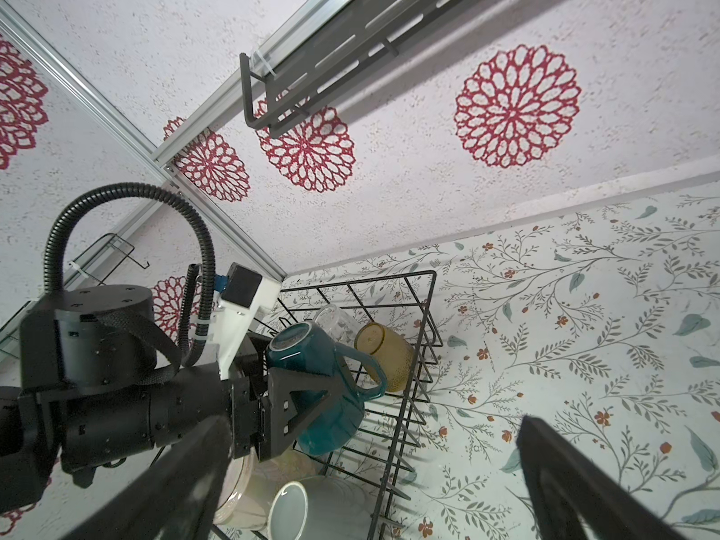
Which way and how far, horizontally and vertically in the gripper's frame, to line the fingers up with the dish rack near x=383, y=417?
Right 0.015 m / down 0.305 m

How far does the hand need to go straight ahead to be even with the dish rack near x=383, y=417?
0.240 m

